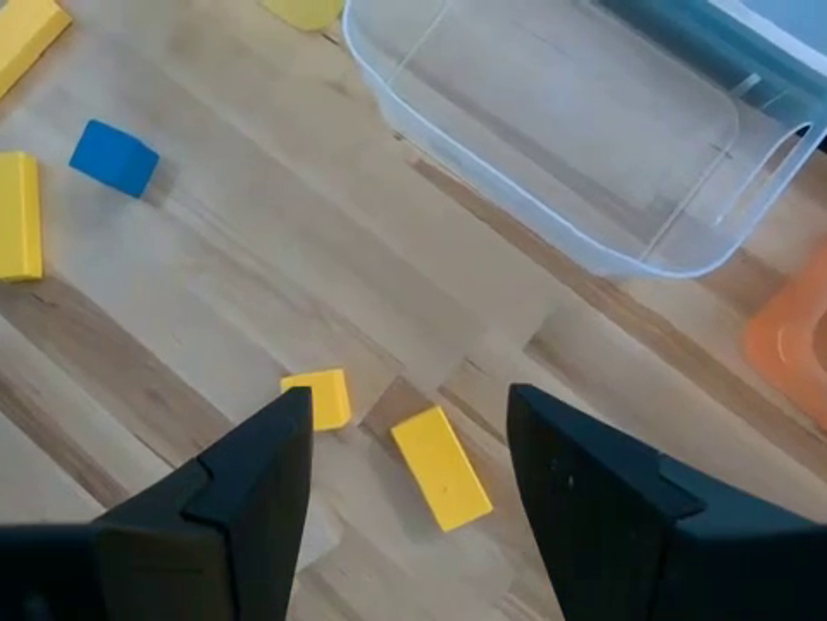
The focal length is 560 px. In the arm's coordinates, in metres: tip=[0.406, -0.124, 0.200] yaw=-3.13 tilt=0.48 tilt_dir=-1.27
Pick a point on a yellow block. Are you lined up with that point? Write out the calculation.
Yellow block: at (424, 433)
Where the gripper would land: (438, 381)
Gap right in the picture ≈ -0.007 m
Gap up in the picture ≈ -0.027 m
Picture right, in the arm's axes = (cos(yaw), sin(yaw)) = (cos(-3.13), sin(-3.13)) = (-1.000, -0.012)
Picture up, in the arm's axes = (-sin(yaw), cos(yaw)) = (0.012, -1.000)
Move = gap right * picture right + gap up * picture up = -0.007 * (-1.000, -0.012) + (-0.027) * (0.012, -1.000) = (0.007, 0.027) m
New position = tip + move = (0.406, -0.124) + (0.007, 0.027) = (0.413, -0.097) m
Distance to move = sqrt(0.007^2 + 0.027^2) = 0.028 m
Lined up (within 0.02 m)? 0.028 >= 0.02, so no
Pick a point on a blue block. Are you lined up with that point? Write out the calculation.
Blue block: at (114, 157)
Where the gripper would land: (438, 381)
Gap right in the picture ≈ -0.178 m
Gap up in the picture ≈ 0.124 m
Picture right, in the arm's axes = (cos(yaw), sin(yaw)) = (cos(-3.13), sin(-3.13)) = (-1.000, -0.012)
Picture up, in the arm's axes = (-sin(yaw), cos(yaw)) = (0.012, -1.000)
Move = gap right * picture right + gap up * picture up = -0.178 * (-1.000, -0.012) + 0.124 * (0.012, -1.000) = (0.179, -0.122) m
New position = tip + move = (0.406, -0.124) + (0.179, -0.122) = (0.585, -0.246) m
Distance to move = sqrt(0.179^2 + (-0.122)^2) = 0.217 m
Lined up (within 0.02 m)? 0.217 >= 0.02, so no
